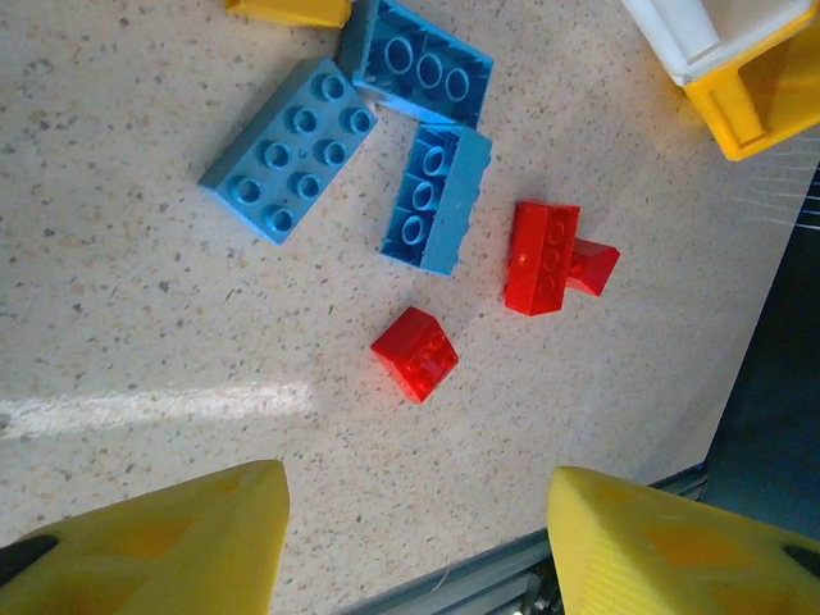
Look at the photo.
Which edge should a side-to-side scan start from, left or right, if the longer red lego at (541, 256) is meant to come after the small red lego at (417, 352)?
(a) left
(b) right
a
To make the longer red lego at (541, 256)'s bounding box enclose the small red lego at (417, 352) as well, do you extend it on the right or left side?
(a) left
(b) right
a
